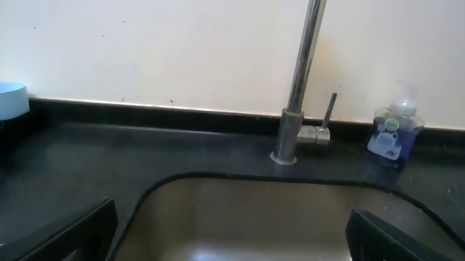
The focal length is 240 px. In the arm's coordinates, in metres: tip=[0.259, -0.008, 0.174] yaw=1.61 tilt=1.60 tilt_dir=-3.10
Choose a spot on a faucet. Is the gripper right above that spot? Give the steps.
Faucet: pixel (301, 80)
Going straight down, the gripper lands: below the picture
Gap right in the picture ≈ 0.103 m
Gap up in the picture ≈ 0.290 m
Picture right, in the arm's axes = (cos(yaw), sin(yaw)) = (cos(1.61), sin(1.61)) = (-0.039, 0.999)
Picture up, in the arm's axes = (-sin(yaw), cos(yaw)) = (-0.999, -0.039)
Move = gap right × picture right + gap up × picture up = 0.103 × (-0.039, 0.999) + 0.290 × (-0.999, -0.039) = (-0.294, 0.092) m
Target = tip + move = (0.259, -0.008) + (-0.294, 0.092) = (-0.035, 0.084) m
Distance to move = √((-0.294)² + 0.092²) = 0.308 m
Lined up (within 0.02 m)? 0.308 ≥ 0.02, so no
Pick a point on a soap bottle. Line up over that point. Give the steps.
Soap bottle: pixel (394, 134)
Going straight down, the gripper lands: below the picture
Gap right in the picture ≈ 0.296 m
Gap up in the picture ≈ 0.314 m
Picture right, in the arm's axes = (cos(yaw), sin(yaw)) = (cos(1.61), sin(1.61)) = (-0.039, 0.999)
Picture up, in the arm's axes = (-sin(yaw), cos(yaw)) = (-0.999, -0.039)
Move = gap right × picture right + gap up × picture up = 0.296 × (-0.039, 0.999) + 0.314 × (-0.999, -0.039) = (-0.325, 0.283) m
Target = tip + move = (0.259, -0.008) + (-0.325, 0.283) = (-0.066, 0.275) m
Distance to move = √((-0.325)² + 0.283²) = 0.431 m
Lined up to begin with (within 0.02 m)? 0.431 ≥ 0.02, so no
